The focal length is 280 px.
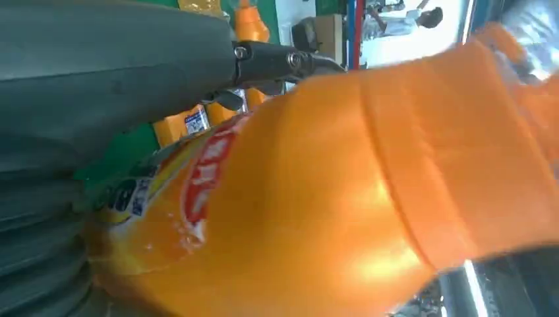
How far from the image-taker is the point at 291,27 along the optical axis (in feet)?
2.862
